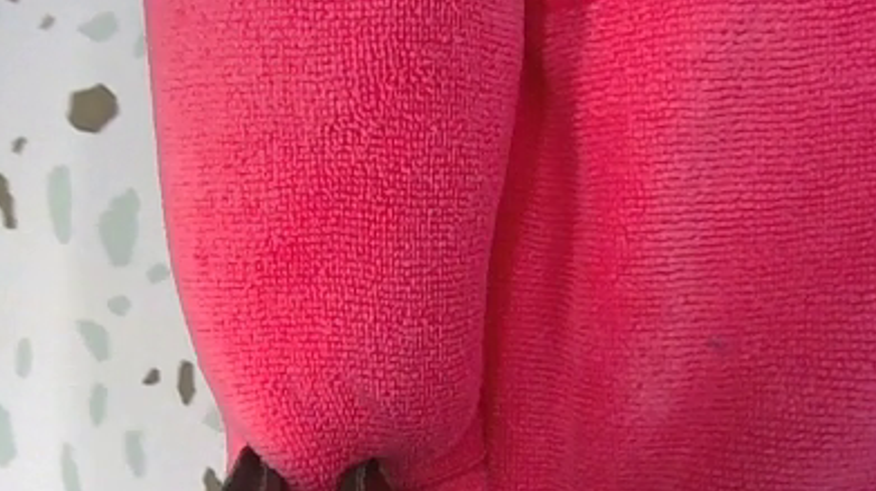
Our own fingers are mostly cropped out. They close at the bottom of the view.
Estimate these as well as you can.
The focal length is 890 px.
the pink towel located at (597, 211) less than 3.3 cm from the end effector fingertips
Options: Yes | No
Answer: No
